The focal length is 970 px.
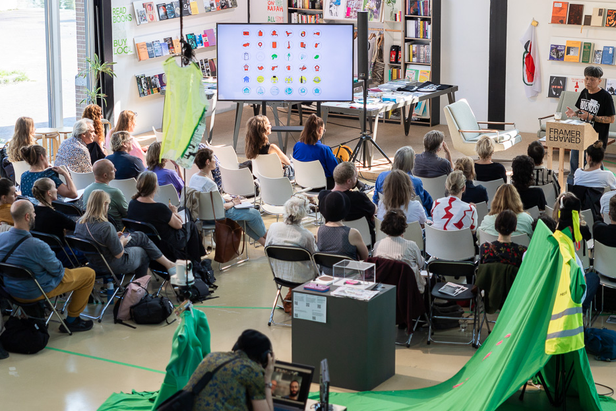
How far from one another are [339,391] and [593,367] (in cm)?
182

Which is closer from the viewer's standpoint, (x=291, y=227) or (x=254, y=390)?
(x=254, y=390)

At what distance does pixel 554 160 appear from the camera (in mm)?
13218

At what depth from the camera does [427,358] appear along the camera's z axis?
6994 mm

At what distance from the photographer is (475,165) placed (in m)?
9.27

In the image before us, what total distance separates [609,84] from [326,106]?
3.89m

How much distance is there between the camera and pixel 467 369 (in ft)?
20.3

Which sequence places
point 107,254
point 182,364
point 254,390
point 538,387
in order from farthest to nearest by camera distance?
1. point 107,254
2. point 538,387
3. point 182,364
4. point 254,390

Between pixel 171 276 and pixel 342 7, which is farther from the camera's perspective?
pixel 342 7

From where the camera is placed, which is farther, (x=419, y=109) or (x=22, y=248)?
(x=419, y=109)

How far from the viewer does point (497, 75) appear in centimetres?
1409

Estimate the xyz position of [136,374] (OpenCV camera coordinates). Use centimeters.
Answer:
(-119, 117, 667)

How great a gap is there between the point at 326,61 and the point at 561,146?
2963mm

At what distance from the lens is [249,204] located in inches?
351

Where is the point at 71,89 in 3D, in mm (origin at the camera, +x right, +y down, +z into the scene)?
(-3345, -1643, 13534)

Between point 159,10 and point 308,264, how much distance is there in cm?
810

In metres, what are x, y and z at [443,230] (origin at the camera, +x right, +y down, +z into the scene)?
(1.04, 0.19, 7.45)

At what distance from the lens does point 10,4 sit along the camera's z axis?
1244cm

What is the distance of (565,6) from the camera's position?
44.1ft

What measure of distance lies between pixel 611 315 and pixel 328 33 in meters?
5.40

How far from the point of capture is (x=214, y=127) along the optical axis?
14.8 meters

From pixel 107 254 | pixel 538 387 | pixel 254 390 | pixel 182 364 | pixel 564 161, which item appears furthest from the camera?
pixel 564 161

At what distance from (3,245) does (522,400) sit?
3.75 meters
